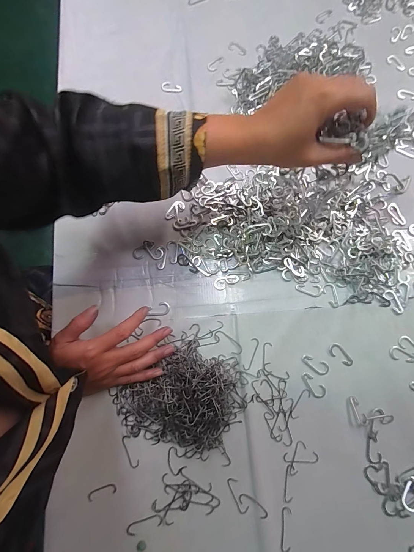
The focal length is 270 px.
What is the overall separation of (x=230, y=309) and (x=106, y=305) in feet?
0.586

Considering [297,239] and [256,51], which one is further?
[256,51]

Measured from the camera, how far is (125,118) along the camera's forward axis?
26.5cm

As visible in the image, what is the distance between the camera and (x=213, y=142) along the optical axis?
265 millimetres

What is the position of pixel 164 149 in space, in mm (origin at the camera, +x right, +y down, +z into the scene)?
(-40, -124, 271)

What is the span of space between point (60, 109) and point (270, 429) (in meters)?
0.414

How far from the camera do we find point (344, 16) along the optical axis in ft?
1.660

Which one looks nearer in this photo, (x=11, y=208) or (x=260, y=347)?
(x=11, y=208)

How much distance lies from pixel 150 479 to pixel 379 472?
28.6cm

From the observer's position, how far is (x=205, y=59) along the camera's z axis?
0.498 metres

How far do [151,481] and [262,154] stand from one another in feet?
1.322

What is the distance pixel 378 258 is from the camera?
1.212 ft

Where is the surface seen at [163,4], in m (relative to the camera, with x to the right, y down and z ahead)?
(-0.080, -0.522, 0.538)

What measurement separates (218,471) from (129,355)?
0.605ft

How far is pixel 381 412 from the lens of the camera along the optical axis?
12.72 inches

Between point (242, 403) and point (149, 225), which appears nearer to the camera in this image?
point (242, 403)

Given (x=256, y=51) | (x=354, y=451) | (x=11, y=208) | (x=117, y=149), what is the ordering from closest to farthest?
(x=11, y=208), (x=117, y=149), (x=354, y=451), (x=256, y=51)

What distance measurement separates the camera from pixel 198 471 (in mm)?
331

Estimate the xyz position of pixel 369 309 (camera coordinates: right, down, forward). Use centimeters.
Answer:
(23.1, 4.8, 36.2)

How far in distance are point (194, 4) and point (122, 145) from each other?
1.615ft

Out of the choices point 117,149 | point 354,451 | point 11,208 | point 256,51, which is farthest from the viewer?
point 256,51

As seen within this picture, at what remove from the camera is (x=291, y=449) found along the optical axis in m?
0.328

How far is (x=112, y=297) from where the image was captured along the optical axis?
0.397 metres
